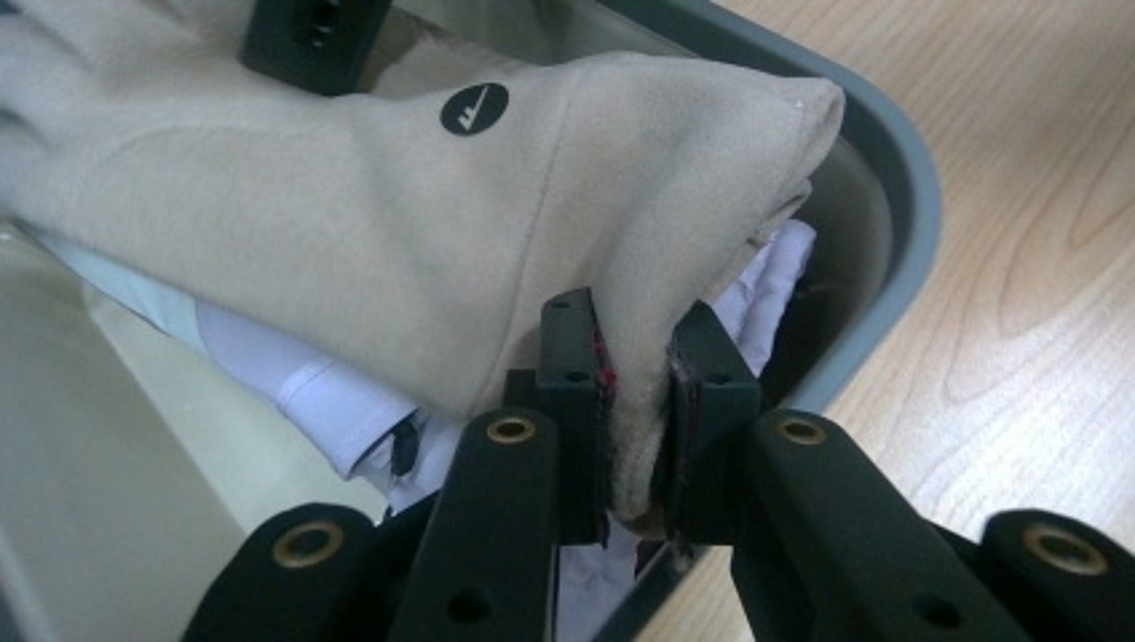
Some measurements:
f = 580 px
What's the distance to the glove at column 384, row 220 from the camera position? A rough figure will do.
Approx. 10 centimetres

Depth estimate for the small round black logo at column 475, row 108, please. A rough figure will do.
Approx. 10 centimetres

